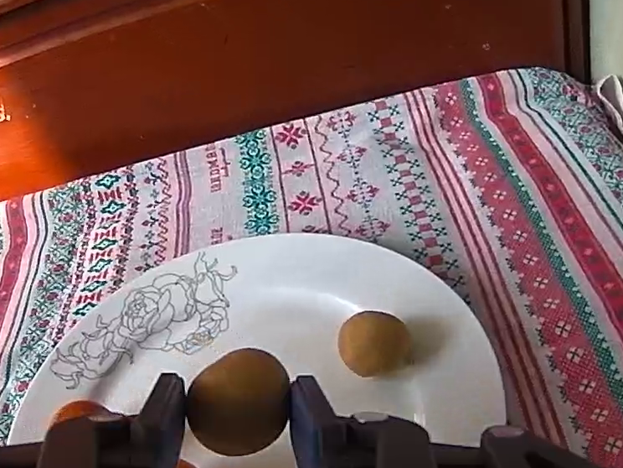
Which way must the white plate at column 476, row 351 move to reach the brown-green fruit at column 239, row 411, left or right?
(a) right (b) left
b
The tan fruit at column 373, row 344 narrower than 1 centimeter?
(a) Yes (b) No
b
which direction does the white plate at column 476, row 351 need to be dragged to reach the tan fruit at column 373, row 344, right or left?
(a) right (b) left
b
The brown-green fruit at column 239, row 411 is the goal; which way does the white plate at column 476, row 351 move relative to the camera: farther or closer?
(a) farther (b) closer
b
